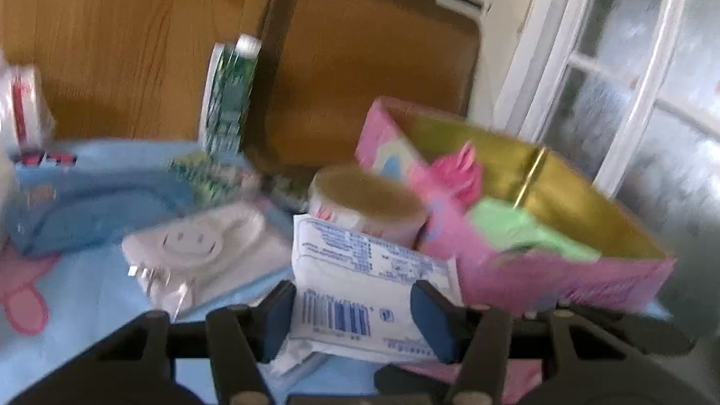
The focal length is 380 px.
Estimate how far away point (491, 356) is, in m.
0.07
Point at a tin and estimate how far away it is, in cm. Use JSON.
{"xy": [552, 283], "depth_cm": 23.4}
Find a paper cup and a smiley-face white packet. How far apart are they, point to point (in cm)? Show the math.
Paper cup: pixel (366, 204), depth ≈ 24.4 cm
Smiley-face white packet: pixel (199, 244), depth ≈ 21.5 cm
Difference across the image ≈ 10.5 cm
Depth difference = 24.4 − 21.5 = 2.9 cm
Distance = √(difference across the image² + depth difference²) = √(10.5² + 2.9²) = 10.9 cm
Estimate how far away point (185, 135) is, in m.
0.43
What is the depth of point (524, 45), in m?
0.60
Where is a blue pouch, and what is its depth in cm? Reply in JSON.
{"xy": [82, 209], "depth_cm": 19.7}
